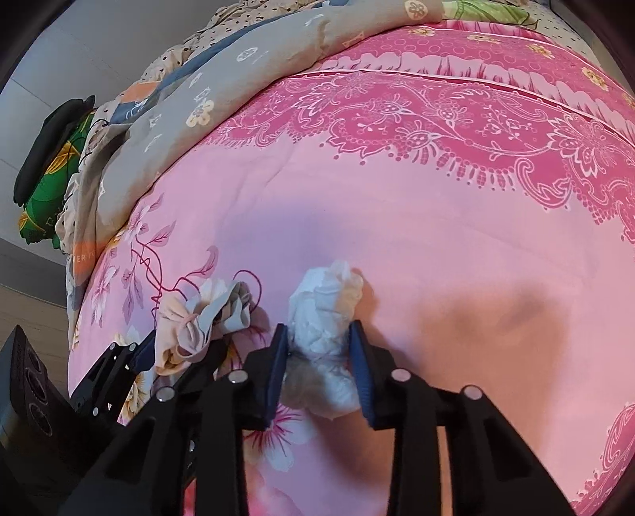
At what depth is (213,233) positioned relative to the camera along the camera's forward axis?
193 millimetres

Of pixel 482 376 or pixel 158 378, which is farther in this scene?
pixel 158 378

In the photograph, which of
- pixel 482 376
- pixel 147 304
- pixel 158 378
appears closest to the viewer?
pixel 482 376

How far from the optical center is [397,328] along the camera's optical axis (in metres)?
0.116

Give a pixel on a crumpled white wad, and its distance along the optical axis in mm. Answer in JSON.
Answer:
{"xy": [322, 318], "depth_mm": 107}

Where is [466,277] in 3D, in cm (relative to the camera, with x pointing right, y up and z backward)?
(7.6, -0.3, -10.8)

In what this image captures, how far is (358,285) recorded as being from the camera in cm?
12.2

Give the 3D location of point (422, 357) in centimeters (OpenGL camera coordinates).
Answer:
(5.1, -4.3, -10.6)

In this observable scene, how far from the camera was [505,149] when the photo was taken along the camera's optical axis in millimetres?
112

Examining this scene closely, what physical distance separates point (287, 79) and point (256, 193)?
0.647 ft

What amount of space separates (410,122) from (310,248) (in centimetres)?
12.4

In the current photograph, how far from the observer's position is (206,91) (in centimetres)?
28.2

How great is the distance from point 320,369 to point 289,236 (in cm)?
8.8

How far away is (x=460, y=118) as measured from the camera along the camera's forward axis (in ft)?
0.439

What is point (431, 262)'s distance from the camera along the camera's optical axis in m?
0.118

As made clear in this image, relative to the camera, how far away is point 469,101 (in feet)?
0.439

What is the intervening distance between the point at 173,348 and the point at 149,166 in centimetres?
29.8

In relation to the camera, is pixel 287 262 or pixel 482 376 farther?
pixel 287 262
